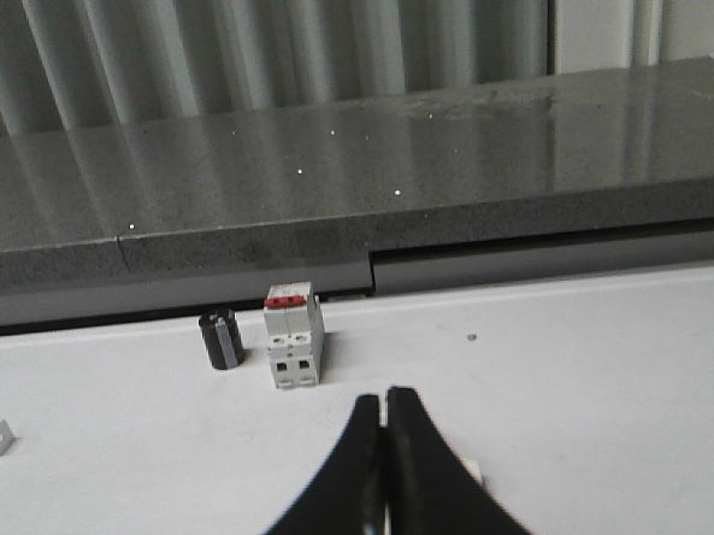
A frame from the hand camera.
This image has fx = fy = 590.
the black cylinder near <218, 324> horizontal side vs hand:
left
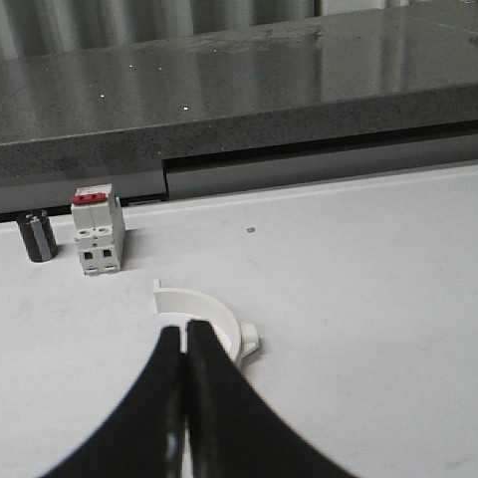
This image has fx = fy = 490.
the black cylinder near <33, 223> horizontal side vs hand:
left
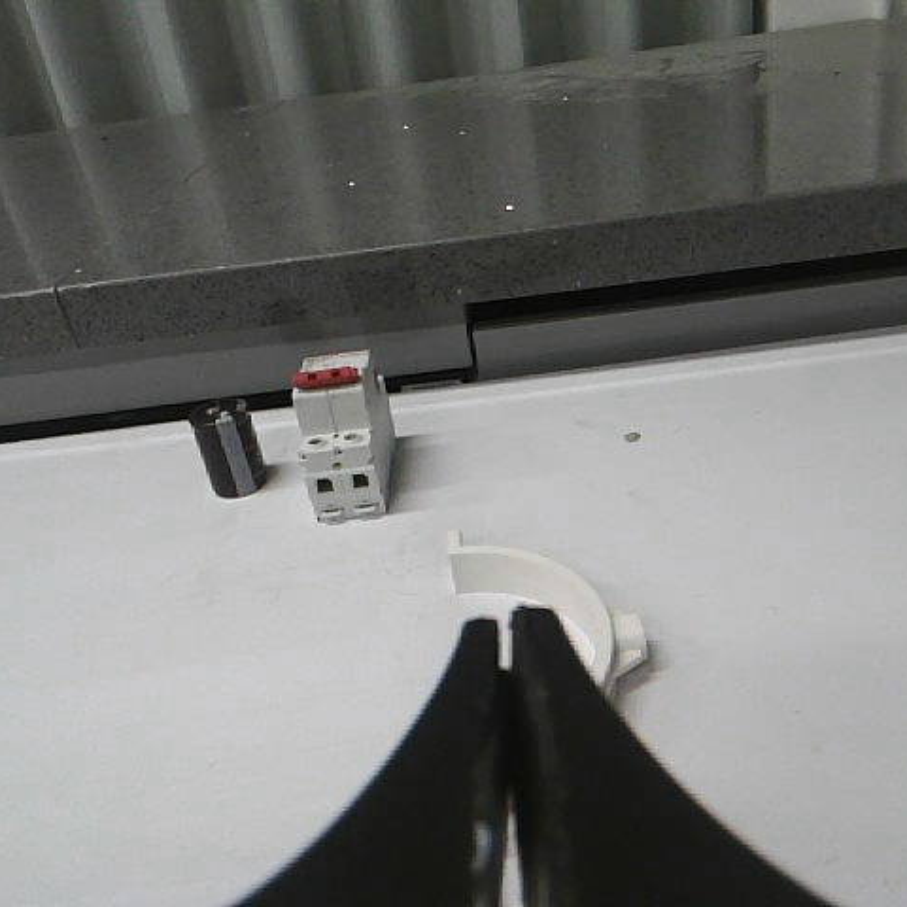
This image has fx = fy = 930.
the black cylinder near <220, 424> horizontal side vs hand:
left
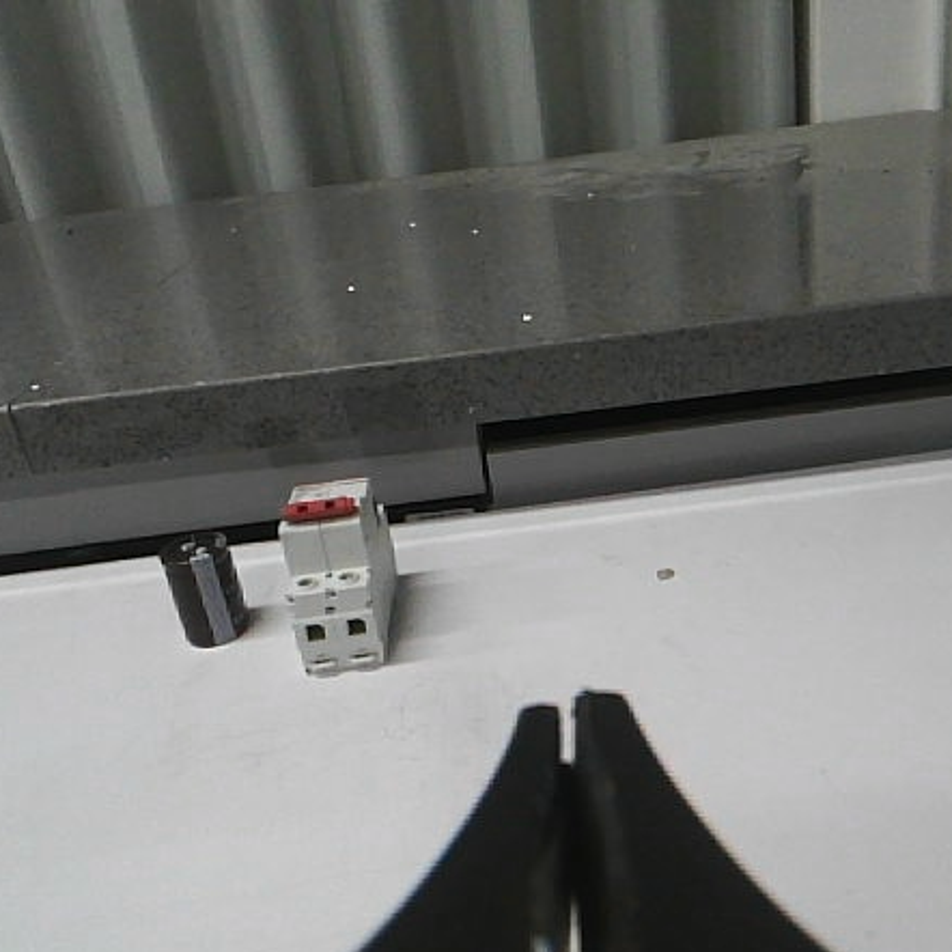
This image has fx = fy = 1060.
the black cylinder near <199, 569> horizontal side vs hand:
left
